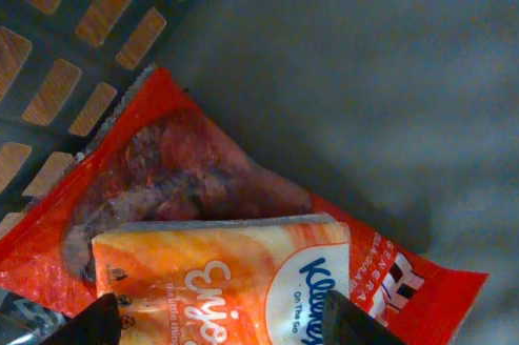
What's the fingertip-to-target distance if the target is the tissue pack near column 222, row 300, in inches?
It's 0.2in.
